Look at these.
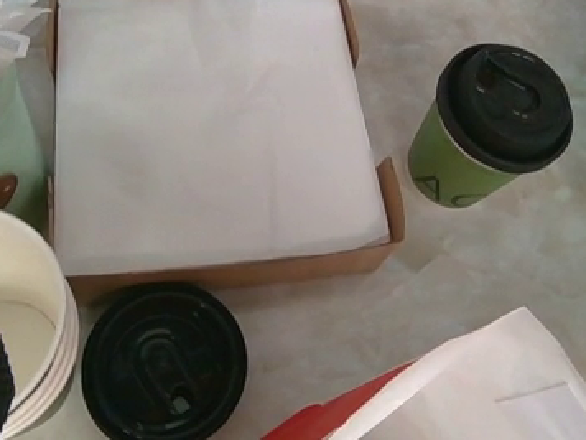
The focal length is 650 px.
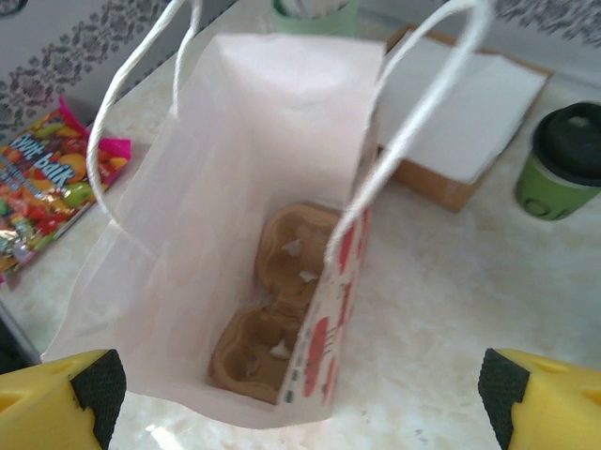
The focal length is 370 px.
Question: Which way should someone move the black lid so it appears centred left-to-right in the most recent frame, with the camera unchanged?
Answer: left

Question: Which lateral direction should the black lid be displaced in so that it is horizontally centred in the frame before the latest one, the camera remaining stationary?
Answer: right

